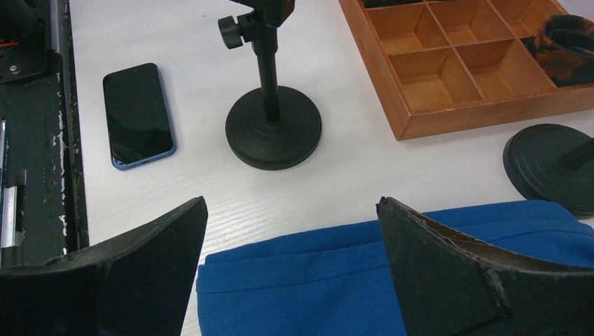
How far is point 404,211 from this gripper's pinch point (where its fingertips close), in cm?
5.4

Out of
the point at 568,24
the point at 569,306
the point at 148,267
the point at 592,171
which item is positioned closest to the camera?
the point at 569,306

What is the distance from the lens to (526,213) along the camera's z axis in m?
0.283

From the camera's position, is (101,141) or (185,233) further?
(101,141)

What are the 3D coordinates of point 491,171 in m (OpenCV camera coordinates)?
(0.220, 0.002, 0.337)

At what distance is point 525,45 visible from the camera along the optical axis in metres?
0.364

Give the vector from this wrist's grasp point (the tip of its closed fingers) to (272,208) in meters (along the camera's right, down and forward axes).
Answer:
(-0.022, 0.025, 0.167)

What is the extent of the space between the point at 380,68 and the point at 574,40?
21.6 centimetres

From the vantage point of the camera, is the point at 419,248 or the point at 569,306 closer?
the point at 569,306

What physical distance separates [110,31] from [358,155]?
0.405 metres

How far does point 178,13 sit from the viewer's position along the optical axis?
46.1 cm

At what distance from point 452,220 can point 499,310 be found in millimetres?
251

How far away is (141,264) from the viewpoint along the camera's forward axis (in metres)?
0.087

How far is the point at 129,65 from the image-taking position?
411mm

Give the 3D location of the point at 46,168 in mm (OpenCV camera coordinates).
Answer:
(-280, -1, 337)

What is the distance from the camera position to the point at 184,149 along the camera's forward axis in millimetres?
349

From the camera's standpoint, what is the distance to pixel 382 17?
40.3 cm

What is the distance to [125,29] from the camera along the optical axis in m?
0.444

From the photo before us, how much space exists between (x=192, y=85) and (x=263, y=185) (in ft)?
0.569

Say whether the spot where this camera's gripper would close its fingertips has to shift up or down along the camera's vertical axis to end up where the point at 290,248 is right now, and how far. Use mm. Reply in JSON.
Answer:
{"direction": "down", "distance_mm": 53}

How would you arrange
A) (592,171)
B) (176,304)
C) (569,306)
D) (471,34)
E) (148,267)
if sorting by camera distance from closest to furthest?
(569,306) → (148,267) → (176,304) → (592,171) → (471,34)

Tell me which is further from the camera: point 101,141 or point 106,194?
point 101,141

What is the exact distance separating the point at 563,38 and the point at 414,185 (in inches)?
9.54

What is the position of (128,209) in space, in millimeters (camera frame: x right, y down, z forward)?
(-175, 43, 316)

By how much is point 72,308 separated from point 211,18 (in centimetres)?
47.8

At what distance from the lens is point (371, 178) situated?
333mm

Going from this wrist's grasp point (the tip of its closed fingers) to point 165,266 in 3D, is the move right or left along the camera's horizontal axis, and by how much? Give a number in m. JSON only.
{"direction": "left", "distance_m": 0.043}
